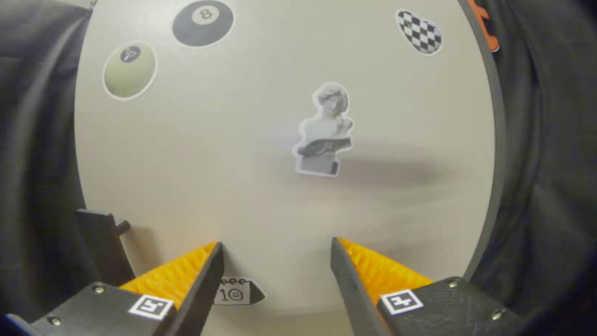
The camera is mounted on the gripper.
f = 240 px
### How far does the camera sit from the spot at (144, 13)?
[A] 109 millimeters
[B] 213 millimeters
[A]

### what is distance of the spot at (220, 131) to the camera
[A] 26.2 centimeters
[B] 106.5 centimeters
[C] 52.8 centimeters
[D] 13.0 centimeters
[D]

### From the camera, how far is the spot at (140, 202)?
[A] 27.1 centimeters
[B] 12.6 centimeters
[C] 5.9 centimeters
[B]

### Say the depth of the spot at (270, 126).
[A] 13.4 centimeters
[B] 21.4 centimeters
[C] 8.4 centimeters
[A]

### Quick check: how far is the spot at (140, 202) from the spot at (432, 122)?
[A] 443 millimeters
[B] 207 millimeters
[B]

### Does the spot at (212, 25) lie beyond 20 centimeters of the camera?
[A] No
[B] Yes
[A]

